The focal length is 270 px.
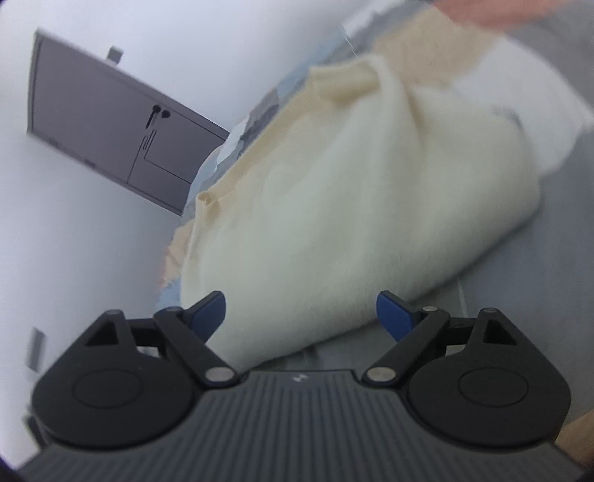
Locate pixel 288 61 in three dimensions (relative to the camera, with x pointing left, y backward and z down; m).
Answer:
(0.048, -1.083, -0.766)

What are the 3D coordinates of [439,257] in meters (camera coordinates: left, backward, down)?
(-0.088, -0.156, 0.017)

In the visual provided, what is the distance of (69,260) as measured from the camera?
128.3 centimetres

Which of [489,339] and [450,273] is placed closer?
[489,339]

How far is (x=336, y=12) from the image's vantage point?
2.898 feet

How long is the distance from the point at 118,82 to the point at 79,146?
673mm

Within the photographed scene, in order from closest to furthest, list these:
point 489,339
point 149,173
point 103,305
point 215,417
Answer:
point 215,417, point 489,339, point 103,305, point 149,173

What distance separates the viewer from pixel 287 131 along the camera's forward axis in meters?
0.37

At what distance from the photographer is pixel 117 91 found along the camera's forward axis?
1.13 metres

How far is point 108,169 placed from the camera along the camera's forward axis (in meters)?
1.59

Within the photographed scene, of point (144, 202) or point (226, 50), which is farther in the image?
point (144, 202)

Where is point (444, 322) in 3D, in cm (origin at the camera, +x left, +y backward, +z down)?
(-4.8, -7.9, 3.0)

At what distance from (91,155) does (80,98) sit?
1.524 feet

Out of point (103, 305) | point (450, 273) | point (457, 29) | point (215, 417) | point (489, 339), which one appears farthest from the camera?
point (103, 305)

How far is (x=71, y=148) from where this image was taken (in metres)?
1.40

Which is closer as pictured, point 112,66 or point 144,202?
point 112,66

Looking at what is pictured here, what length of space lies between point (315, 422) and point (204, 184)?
0.94 metres

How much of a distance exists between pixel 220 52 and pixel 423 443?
1374 millimetres

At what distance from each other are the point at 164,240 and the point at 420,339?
78.52 inches

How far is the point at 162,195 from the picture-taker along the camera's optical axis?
1.80m

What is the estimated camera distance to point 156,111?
49.93 inches

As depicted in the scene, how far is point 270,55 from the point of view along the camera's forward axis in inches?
41.69

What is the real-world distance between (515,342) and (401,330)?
48 millimetres
